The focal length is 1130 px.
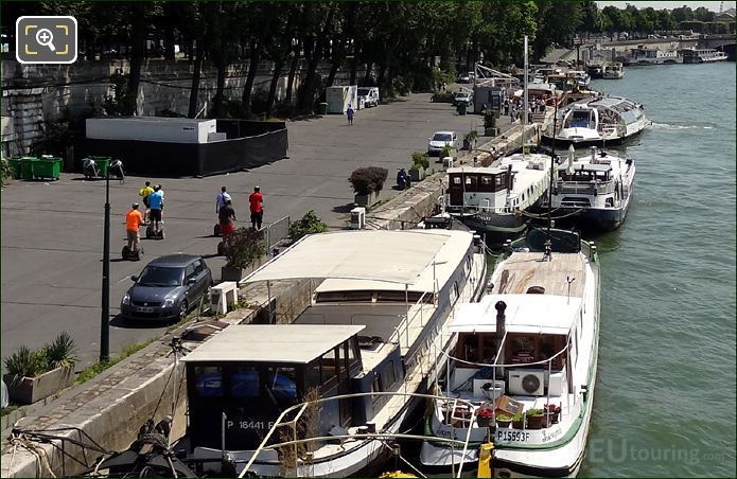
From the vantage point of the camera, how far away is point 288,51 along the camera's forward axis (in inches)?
2749

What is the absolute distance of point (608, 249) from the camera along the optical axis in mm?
38031

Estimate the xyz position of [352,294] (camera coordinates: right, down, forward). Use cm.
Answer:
(-33, 113, 2347)

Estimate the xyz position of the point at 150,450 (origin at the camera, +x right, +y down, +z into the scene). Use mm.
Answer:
(-3197, 3097, 16594)

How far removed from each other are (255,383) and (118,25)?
3701cm

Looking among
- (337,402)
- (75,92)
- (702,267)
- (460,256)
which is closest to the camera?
(337,402)

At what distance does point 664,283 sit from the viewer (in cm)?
3228

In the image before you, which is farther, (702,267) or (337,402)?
(702,267)

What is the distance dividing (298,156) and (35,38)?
1077 inches

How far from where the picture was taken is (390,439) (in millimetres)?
18094

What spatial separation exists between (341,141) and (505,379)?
38.8 metres

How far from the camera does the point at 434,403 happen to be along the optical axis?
18797 mm

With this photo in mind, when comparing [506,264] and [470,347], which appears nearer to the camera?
[470,347]

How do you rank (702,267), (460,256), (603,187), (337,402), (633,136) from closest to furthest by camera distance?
(337,402) → (460,256) → (702,267) → (603,187) → (633,136)

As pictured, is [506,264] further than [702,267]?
No

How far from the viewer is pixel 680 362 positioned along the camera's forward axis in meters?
25.0

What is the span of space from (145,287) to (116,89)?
28934 millimetres

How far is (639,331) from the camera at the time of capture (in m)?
27.7

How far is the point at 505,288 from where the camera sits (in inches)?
976

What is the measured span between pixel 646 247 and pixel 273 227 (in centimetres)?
1418

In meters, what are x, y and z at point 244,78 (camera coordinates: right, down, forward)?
(-7.65, -9.90, 69.88)

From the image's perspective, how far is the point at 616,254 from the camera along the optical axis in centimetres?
3709

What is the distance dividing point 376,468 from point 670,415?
22.5ft
